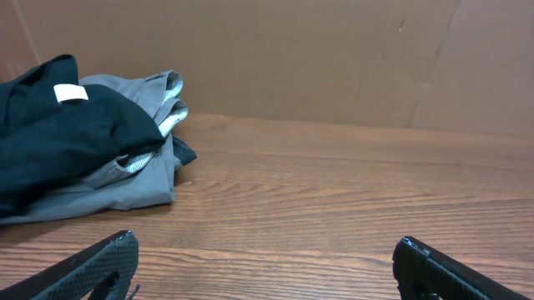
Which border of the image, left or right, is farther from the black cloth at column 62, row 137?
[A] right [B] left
[A] right
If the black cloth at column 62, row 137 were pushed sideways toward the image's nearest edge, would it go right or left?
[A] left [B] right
[A] left
